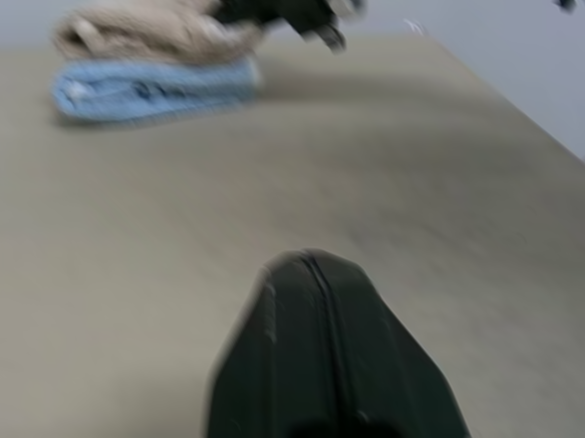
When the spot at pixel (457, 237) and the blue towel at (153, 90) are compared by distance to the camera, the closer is the spot at pixel (457, 237).
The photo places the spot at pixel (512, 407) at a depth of 0.160 m.
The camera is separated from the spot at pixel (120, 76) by 0.360 m.
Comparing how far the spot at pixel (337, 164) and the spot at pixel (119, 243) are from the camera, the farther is the spot at pixel (337, 164).
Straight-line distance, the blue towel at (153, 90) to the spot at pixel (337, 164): 0.155 m.
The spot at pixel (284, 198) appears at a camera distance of 0.260 m.
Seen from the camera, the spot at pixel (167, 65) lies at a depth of 0.370 m.
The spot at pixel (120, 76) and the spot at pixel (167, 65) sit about 0.035 m from each other.
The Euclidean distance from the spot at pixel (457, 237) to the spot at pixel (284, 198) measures 0.084 m.
